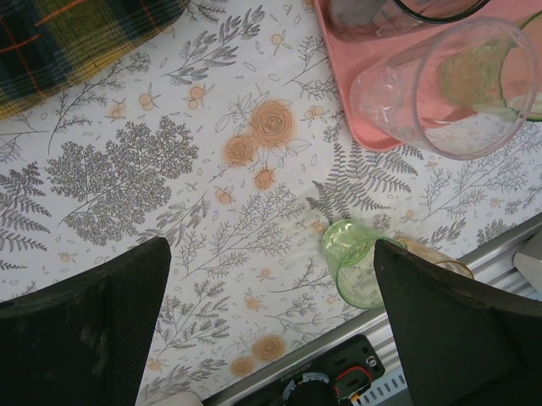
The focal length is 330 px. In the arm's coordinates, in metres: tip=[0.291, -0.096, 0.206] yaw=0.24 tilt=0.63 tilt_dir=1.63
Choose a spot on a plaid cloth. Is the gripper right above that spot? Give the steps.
Plaid cloth: pixel (68, 42)
Where the gripper would land: (247, 173)
Error right in the image ≈ -0.143 m
Error up in the image ≈ 0.115 m
Image right, in the arm's axes = (cos(yaw), sin(yaw)) = (cos(0.24), sin(0.24)) = (0.971, 0.238)
Image up, in the arm's axes = (-sin(yaw), cos(yaw)) = (-0.238, 0.971)
Move = error right × image right + error up × image up = -0.143 × (0.971, 0.238) + 0.115 × (-0.238, 0.971) = (-0.166, 0.078) m
New position = tip + move = (0.291, -0.096) + (-0.166, 0.078) = (0.125, -0.018) m
Length of the move = √((-0.166)² + 0.078²) = 0.183 m
Lined up (within 0.02 m)? 0.183 ≥ 0.02, so no
